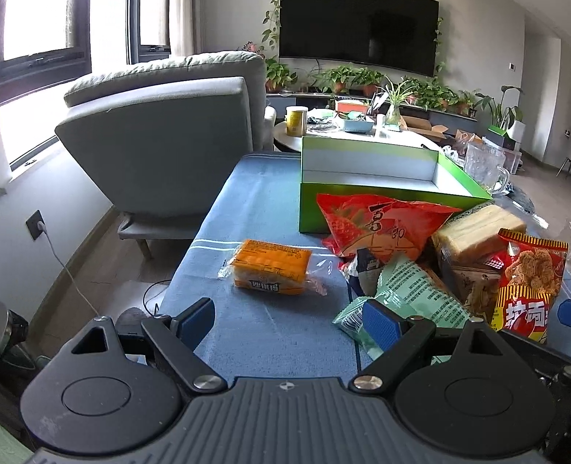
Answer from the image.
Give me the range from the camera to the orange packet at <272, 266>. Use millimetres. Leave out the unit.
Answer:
247
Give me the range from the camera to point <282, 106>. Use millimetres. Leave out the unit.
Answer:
2334
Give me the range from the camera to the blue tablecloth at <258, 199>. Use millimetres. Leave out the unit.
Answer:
424
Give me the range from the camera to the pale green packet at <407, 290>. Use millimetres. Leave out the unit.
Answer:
192
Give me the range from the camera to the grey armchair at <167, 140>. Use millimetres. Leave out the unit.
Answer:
623
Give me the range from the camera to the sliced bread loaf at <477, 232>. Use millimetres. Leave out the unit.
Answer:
262
